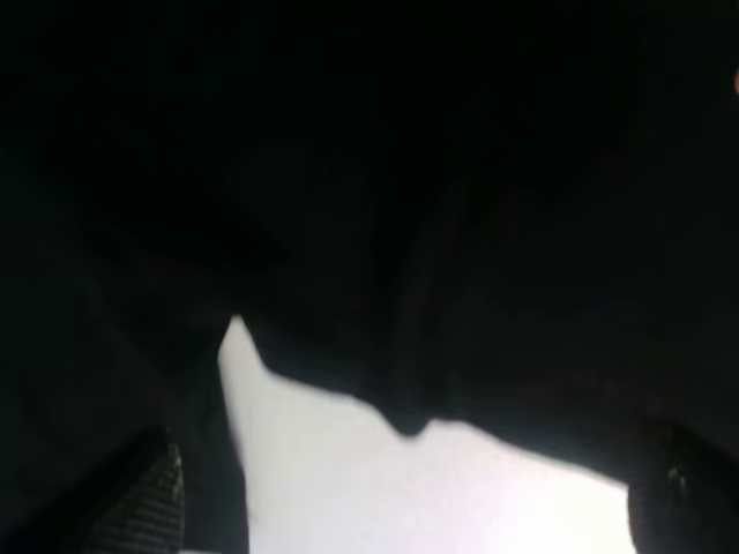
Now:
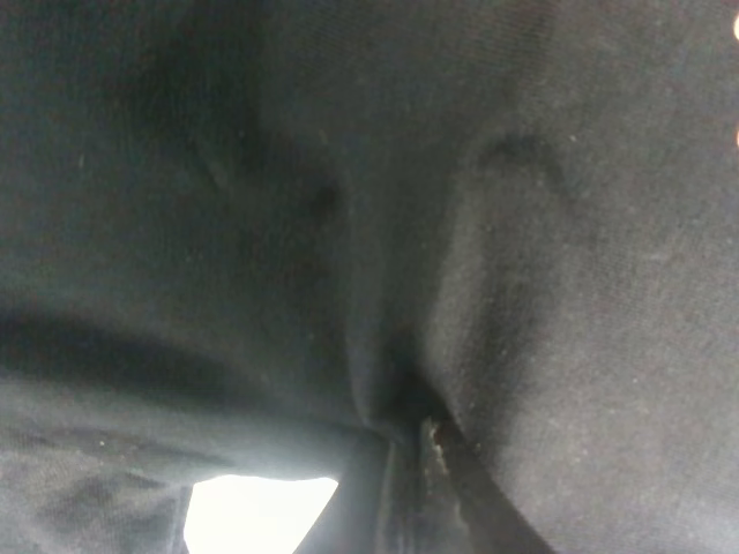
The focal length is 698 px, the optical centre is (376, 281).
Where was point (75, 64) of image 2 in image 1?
out of view
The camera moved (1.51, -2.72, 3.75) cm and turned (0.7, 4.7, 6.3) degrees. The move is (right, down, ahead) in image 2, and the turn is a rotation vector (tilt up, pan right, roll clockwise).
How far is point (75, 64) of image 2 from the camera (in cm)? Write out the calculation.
In image 1: out of view, so can't triangulate
Depth ≈ 9.8 cm
